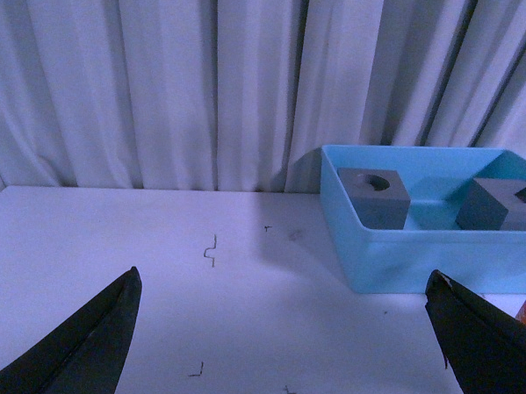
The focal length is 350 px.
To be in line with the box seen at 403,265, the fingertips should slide 6.8 inches right.
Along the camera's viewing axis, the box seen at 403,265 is 15.7 inches out.
